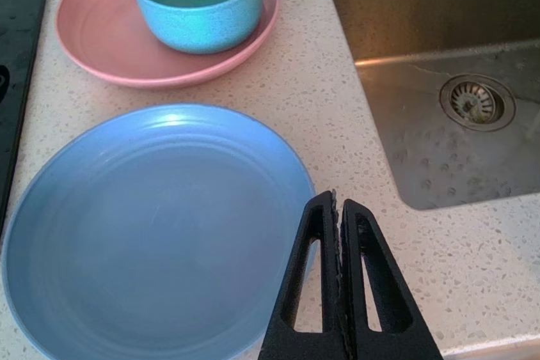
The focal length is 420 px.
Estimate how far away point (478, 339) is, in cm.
26.4
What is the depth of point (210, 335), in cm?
26.1
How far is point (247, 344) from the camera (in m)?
0.245
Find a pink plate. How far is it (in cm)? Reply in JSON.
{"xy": [109, 42], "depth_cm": 38.7}
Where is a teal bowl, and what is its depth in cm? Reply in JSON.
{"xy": [203, 21], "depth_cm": 33.7}
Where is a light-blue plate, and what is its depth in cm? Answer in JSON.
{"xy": [154, 224], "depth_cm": 30.0}
